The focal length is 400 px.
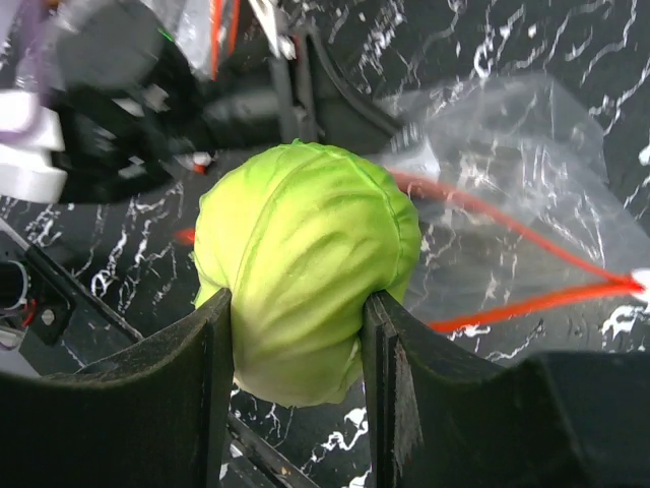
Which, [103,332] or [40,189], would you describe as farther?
[103,332]

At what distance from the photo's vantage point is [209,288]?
138mm

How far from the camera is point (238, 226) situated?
126 mm

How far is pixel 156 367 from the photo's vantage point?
70 millimetres

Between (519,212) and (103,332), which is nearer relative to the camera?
(519,212)

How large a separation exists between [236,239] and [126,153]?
20.9cm

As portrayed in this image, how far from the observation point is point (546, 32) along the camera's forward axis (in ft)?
1.07

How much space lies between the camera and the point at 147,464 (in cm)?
6.4

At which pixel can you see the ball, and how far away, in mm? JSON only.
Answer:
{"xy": [305, 254], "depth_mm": 117}

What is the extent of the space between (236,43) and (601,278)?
1.382 feet

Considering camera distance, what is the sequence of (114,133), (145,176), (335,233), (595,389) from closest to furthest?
(595,389) → (335,233) → (114,133) → (145,176)

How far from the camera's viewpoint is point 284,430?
38.5 cm

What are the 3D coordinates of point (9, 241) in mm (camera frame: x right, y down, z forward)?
(-445, -9, 556)

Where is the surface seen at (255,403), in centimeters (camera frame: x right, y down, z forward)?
(-7.0, 15.5, 39.9)

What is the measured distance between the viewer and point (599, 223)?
303mm

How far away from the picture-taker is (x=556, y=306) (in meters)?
0.31

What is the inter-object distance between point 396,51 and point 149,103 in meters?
0.24

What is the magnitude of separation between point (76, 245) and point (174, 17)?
30.8 centimetres
